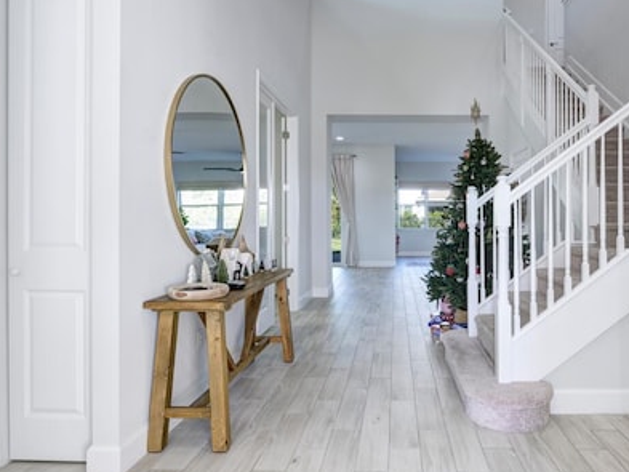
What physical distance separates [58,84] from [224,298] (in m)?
1.20

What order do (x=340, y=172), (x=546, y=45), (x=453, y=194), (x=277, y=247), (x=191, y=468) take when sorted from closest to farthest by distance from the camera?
(x=191, y=468) → (x=453, y=194) → (x=277, y=247) → (x=546, y=45) → (x=340, y=172)

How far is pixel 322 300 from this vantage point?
7.25m

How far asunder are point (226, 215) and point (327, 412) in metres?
1.44

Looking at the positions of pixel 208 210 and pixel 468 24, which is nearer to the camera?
pixel 208 210

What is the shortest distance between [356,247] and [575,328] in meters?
10.0

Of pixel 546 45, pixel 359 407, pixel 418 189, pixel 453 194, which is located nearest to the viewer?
pixel 359 407

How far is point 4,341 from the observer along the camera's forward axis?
2602 millimetres

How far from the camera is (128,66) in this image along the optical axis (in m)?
2.54

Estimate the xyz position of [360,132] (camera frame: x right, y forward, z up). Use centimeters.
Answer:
(96, 1088, 209)

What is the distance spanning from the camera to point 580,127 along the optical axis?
3.74m

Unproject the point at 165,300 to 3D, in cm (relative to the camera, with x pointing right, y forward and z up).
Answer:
(-69, 267, -30)

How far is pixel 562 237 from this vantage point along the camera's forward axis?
477cm

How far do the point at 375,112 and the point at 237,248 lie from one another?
405 centimetres

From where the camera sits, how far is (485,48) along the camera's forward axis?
673 cm

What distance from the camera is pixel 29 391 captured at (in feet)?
8.52

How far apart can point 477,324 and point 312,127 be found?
404cm

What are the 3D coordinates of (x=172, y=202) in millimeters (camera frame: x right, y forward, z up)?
(-731, 2986, 175)

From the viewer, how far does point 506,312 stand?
2.79 m

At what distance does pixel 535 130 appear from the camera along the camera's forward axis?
533 cm

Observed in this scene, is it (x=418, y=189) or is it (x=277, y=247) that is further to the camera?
(x=418, y=189)

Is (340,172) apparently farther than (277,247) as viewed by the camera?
Yes

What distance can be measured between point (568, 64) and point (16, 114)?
639 cm
